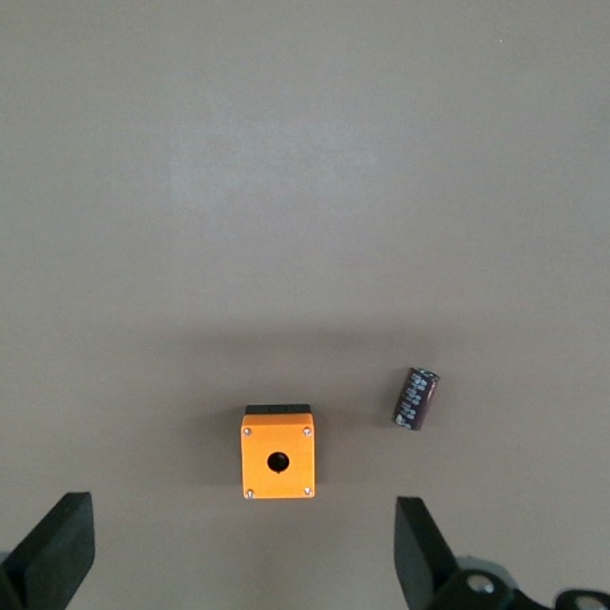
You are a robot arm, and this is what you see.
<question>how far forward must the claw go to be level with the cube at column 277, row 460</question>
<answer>~13.6 in</answer>
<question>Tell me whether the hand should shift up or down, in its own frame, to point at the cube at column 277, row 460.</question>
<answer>Down</answer>
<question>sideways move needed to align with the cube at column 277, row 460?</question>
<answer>Right: 0.3 in</answer>
